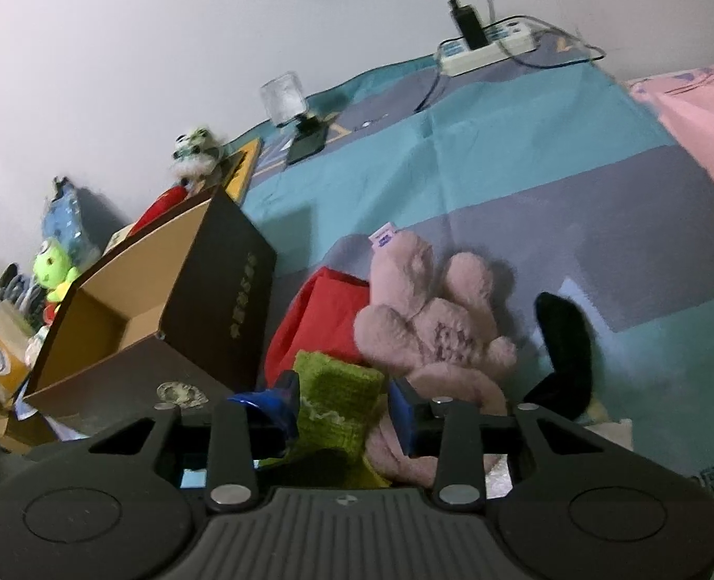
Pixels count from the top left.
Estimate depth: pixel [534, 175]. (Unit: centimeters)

32.6cm

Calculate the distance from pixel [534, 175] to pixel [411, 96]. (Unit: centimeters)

30.3cm

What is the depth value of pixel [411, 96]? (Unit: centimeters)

54.6cm

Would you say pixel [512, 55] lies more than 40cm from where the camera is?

Yes

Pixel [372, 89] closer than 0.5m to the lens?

No

